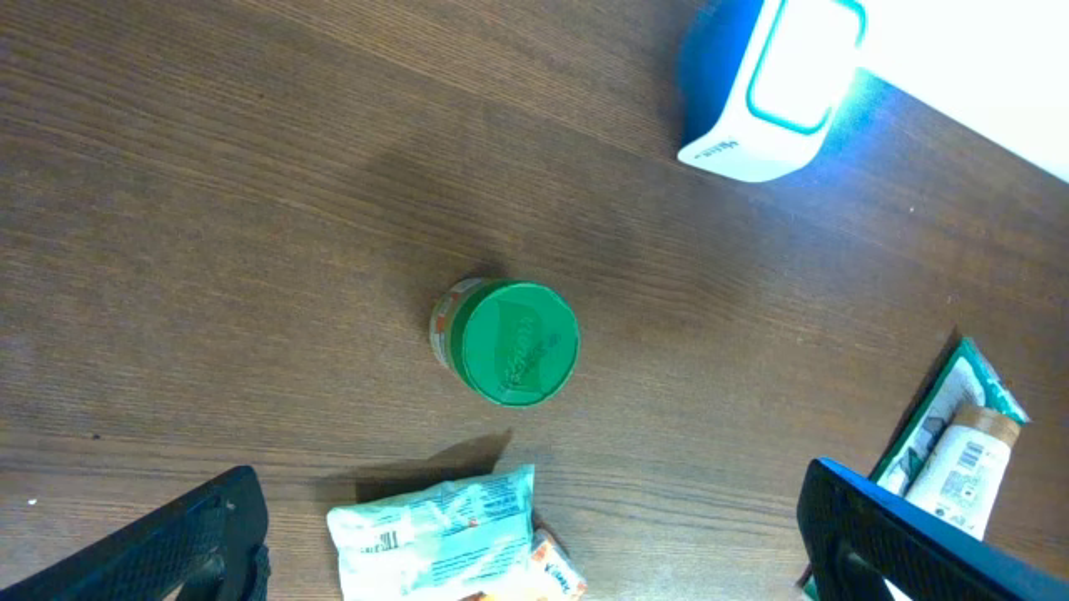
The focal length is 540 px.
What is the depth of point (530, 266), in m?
0.369
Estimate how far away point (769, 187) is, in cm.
44.5
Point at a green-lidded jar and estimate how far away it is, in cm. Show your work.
Pixel: (503, 319)
Edges: (504, 279), (504, 404)
Apparent size = 404 − 279 = 125 px
True size ≈ 6.5 cm
Depth = focal length × true size ÷ apparent size = 540 × 6.5 ÷ 125 = 28.1 cm
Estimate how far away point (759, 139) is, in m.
0.362
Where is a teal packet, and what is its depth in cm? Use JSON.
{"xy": [966, 383], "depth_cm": 54.3}
